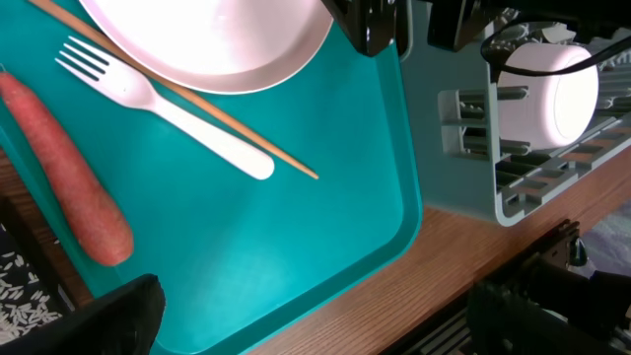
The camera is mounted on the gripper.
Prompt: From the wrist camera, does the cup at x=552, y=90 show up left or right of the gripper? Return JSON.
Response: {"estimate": "right"}

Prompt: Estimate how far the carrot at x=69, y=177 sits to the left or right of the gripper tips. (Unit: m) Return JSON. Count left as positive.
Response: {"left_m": 0.153}

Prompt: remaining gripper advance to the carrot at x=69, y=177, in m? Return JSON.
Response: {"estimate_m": 0.105}

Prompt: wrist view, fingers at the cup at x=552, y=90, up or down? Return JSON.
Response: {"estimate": "up"}

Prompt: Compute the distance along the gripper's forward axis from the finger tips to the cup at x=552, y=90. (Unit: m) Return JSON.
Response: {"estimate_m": 0.230}

